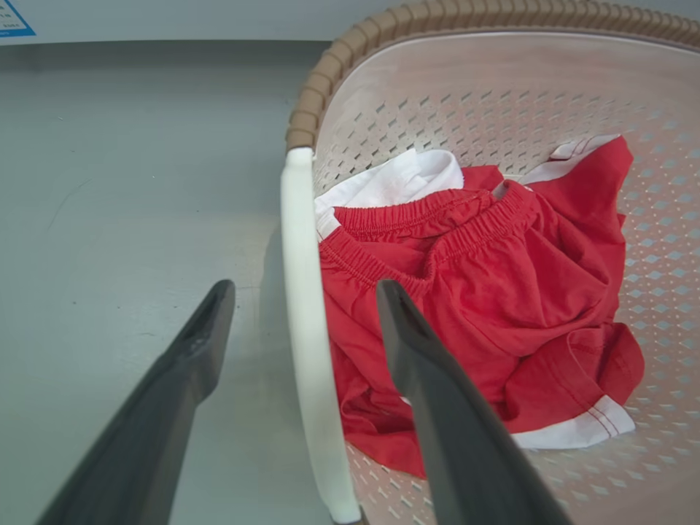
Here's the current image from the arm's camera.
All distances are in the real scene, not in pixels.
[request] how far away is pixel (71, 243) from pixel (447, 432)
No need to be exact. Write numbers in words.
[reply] Twenty-eight centimetres.
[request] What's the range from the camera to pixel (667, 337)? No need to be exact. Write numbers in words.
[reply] Twenty-seven centimetres.
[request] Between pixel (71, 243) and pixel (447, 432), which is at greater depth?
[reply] Pixel (71, 243).
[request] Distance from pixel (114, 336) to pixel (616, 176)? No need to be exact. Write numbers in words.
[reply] Thirty-six centimetres.
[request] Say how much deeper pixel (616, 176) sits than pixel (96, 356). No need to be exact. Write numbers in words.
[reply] Three centimetres.
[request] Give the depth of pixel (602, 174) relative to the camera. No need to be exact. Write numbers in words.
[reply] Twenty-six centimetres.
